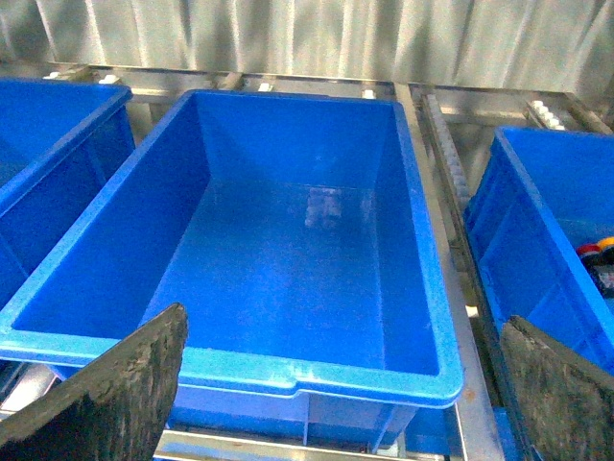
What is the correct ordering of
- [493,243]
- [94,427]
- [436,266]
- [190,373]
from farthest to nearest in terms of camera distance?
[493,243]
[436,266]
[190,373]
[94,427]

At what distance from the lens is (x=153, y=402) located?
0.083 metres

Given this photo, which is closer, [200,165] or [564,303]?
[564,303]

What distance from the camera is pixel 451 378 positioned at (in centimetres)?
26.1

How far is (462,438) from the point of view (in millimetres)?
337

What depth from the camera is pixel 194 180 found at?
66.2 cm

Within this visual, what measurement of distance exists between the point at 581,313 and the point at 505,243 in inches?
7.10

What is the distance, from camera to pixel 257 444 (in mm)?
375

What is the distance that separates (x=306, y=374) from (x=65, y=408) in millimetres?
204

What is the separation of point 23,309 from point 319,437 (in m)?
0.284

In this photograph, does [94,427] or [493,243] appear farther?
[493,243]

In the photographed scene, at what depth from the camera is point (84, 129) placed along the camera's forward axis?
520mm

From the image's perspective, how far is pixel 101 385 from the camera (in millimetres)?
69

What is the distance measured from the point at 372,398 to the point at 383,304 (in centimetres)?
26.3

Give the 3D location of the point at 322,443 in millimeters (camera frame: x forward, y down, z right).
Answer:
(379, 206, 16)

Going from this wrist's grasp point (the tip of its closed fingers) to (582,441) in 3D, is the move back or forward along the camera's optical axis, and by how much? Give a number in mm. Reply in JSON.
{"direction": "back", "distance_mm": 28}

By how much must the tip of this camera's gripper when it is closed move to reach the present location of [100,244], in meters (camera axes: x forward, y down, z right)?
(0.289, -0.013, -0.221)

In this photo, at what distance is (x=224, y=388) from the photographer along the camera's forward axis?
0.255 m

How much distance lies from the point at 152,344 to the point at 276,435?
0.354m

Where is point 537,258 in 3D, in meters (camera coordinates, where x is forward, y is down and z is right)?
(0.434, 0.026, 0.264)

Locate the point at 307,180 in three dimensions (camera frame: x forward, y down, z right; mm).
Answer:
(736, -107, 2)

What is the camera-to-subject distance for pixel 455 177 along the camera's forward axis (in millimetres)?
687

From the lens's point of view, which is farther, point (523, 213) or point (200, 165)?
point (200, 165)

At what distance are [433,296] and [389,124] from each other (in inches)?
16.38

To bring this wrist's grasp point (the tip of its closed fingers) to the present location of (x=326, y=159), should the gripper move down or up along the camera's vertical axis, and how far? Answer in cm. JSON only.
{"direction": "up", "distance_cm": 16.3}

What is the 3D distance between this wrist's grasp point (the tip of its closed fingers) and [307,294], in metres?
0.439

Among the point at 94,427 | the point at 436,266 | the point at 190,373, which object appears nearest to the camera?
the point at 94,427
